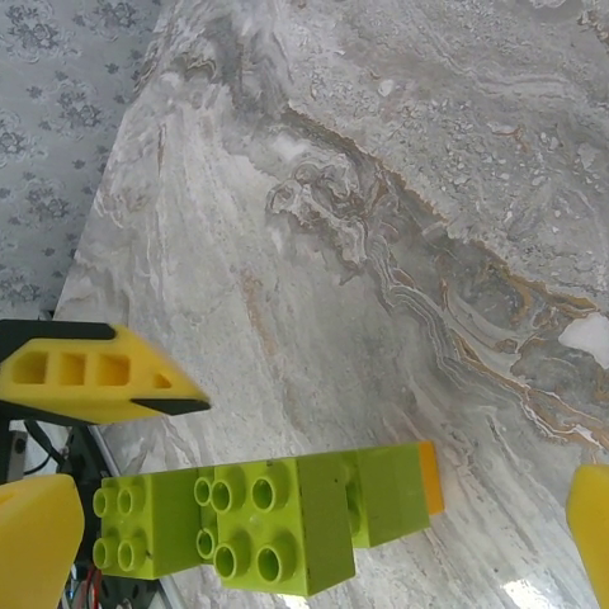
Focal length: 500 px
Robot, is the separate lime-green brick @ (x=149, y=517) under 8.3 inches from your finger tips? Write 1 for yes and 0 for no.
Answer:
1
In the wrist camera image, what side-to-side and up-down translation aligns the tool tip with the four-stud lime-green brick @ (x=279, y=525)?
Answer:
left: 0.4 inches, then down: 1.3 inches
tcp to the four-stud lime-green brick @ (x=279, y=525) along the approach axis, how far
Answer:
0.8 inches
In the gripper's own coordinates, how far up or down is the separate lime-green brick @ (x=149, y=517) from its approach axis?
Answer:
down: 2.2 inches
